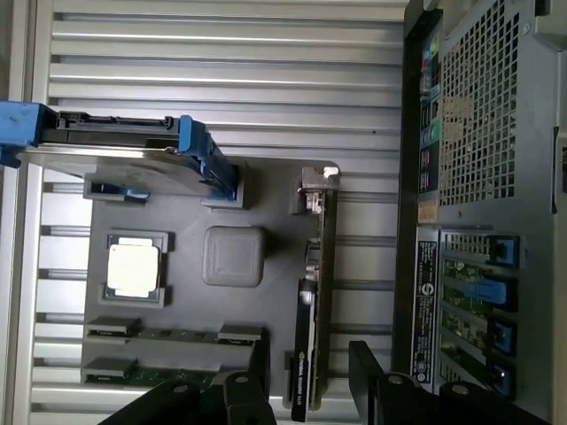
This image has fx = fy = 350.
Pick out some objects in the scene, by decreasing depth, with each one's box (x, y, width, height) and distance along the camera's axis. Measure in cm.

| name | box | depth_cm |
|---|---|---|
| gray plastic tray | [82, 159, 235, 237] | 31.1 |
| green RAM module | [86, 366, 130, 24] | 29.3 |
| green RAM module | [442, 311, 44, 40] | 27.3 |

